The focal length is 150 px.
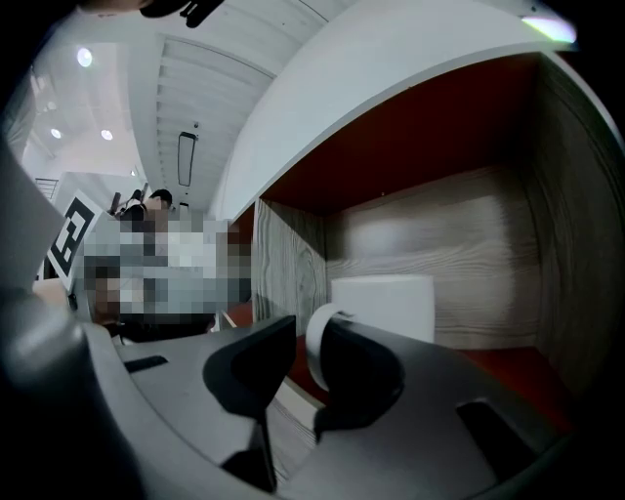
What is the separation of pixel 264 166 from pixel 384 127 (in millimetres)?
609

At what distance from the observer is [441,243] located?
0.138m

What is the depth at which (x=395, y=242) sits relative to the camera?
18.2 centimetres

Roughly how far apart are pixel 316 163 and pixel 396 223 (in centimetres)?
13.0

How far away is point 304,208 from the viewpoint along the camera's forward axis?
0.237 meters

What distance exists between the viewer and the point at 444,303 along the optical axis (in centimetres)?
12.8

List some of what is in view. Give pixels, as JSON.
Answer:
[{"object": "white cup", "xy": [383, 309]}]

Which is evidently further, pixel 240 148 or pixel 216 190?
pixel 216 190

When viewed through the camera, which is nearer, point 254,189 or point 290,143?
point 290,143

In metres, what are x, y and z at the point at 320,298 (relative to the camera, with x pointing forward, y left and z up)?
(0.249, -0.016, -0.092)

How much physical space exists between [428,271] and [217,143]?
259.1cm

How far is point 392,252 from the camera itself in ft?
0.602

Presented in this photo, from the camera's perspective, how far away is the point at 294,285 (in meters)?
0.216

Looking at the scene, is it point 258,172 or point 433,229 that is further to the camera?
point 258,172

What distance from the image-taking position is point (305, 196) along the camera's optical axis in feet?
0.650

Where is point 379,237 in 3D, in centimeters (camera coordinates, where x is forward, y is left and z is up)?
(19.9, -9.6, 1.2)

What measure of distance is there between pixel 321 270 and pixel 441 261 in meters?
0.182

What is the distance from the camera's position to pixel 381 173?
0.143 metres
